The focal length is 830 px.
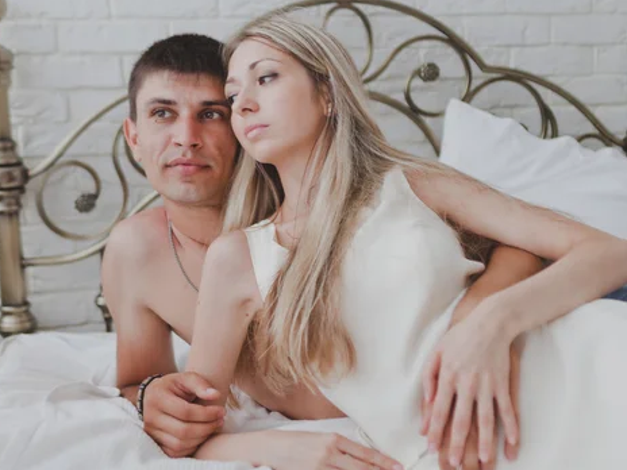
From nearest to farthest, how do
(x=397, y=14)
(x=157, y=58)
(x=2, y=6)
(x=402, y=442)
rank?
(x=402, y=442)
(x=157, y=58)
(x=2, y=6)
(x=397, y=14)

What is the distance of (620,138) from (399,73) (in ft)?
2.10

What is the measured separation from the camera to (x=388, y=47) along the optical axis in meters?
2.02

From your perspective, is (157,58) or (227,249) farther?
(157,58)

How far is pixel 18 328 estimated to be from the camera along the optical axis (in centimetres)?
180

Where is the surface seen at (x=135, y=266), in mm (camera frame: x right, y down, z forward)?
(-301, 54, 1420)

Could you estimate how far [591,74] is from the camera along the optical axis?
2151 mm

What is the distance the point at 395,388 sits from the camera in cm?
102

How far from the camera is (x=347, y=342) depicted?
1049mm

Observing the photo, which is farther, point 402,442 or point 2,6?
point 2,6

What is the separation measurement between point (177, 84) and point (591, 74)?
1.27 metres

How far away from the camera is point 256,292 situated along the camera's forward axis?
1123mm

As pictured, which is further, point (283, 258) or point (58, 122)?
point (58, 122)

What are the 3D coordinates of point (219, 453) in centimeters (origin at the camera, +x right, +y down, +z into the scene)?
(-12, 29, 110)

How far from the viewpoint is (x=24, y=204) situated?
6.16 ft

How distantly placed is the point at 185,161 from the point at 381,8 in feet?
2.97

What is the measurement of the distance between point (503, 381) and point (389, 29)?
50.1 inches

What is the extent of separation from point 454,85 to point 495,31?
0.17 metres

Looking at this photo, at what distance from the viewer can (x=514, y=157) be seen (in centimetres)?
184

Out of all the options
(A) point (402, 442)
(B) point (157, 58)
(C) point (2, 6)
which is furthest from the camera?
(C) point (2, 6)

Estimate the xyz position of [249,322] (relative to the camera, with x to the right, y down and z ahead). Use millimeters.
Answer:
(-87, 119, 1140)

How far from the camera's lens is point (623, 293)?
1.17 metres

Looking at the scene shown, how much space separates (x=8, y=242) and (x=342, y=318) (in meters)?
1.00
